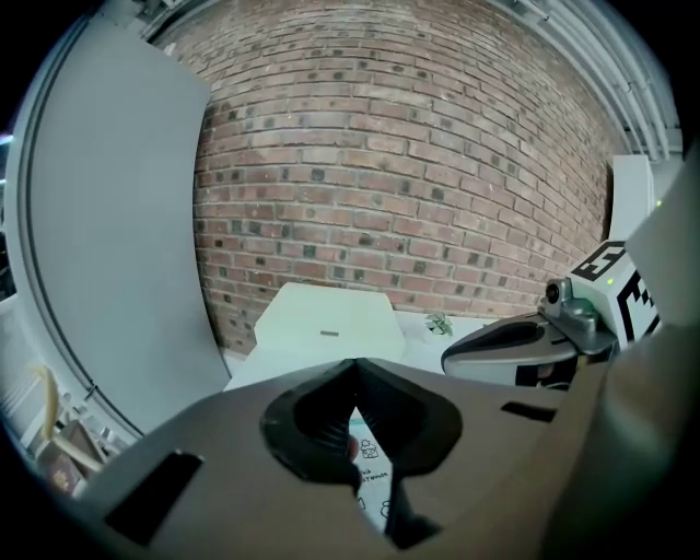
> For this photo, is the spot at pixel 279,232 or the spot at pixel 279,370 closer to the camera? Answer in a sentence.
The spot at pixel 279,370 is nearer.
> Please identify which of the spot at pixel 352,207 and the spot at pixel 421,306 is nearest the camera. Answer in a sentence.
The closer one is the spot at pixel 352,207.
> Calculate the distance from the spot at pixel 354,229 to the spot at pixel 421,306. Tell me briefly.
Somewhere around 36.5 cm.
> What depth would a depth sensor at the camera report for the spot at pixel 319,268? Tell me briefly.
54.5 cm, roughly.
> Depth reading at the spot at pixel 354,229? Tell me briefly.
Maybe 49.5 cm.
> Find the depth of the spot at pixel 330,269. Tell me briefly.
54.4 cm from the camera.
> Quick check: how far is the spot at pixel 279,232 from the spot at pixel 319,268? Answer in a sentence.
I'd say 18.1 cm.
